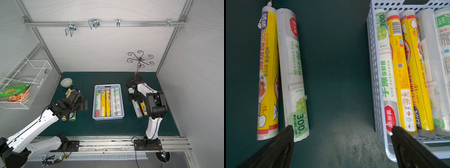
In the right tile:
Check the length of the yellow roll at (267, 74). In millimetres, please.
Approximately 305 millimetres.

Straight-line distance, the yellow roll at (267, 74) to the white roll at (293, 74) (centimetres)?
Approximately 6.4 centimetres.

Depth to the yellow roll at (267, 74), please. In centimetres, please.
Approximately 23.9 centimetres.

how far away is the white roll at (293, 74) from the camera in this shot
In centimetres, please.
Approximately 23.2 centimetres.

